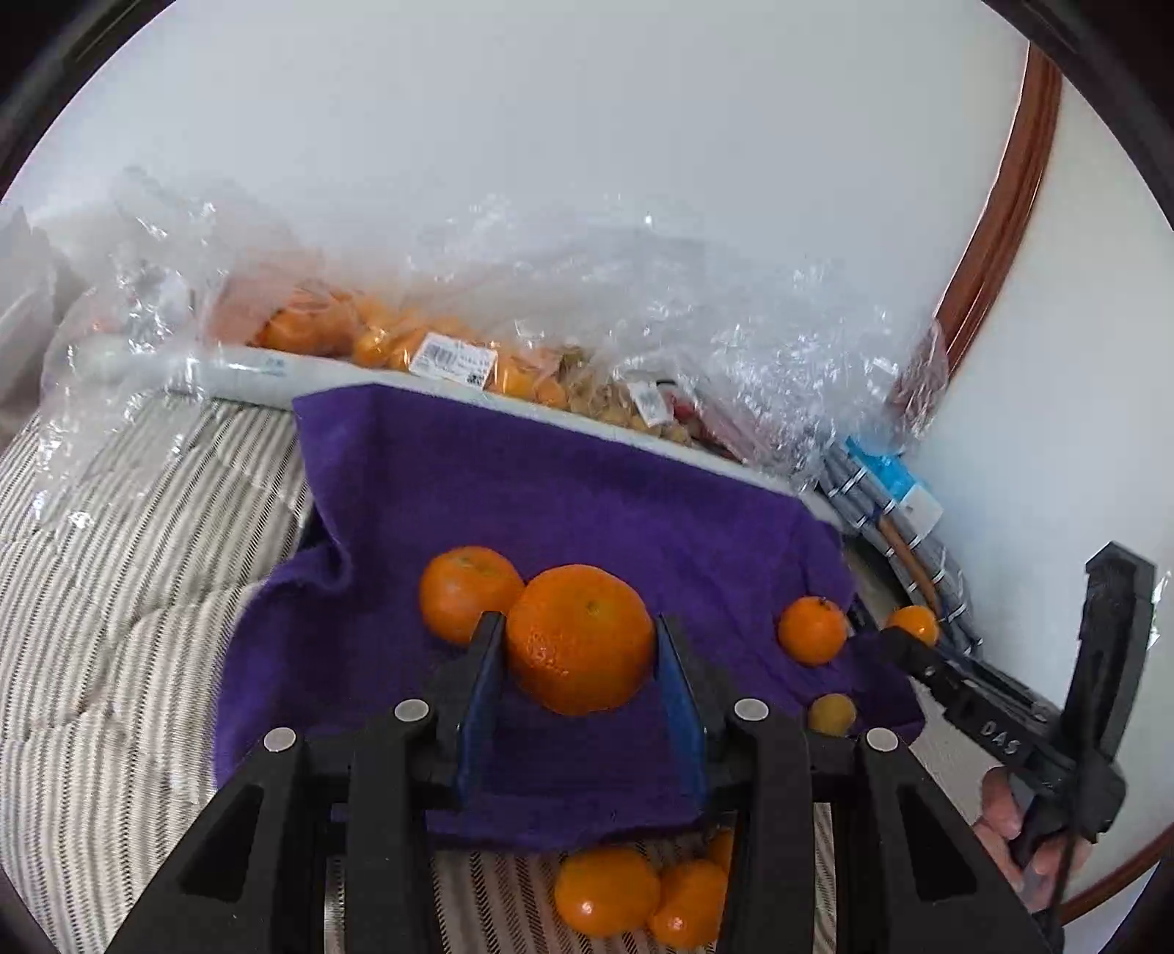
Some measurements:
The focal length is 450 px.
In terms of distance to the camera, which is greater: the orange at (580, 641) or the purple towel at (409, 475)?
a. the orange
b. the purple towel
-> b. the purple towel
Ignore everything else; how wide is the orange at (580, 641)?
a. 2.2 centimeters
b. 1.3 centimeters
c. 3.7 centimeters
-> c. 3.7 centimeters
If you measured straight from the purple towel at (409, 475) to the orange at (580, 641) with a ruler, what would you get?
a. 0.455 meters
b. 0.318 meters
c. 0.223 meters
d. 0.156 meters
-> d. 0.156 meters
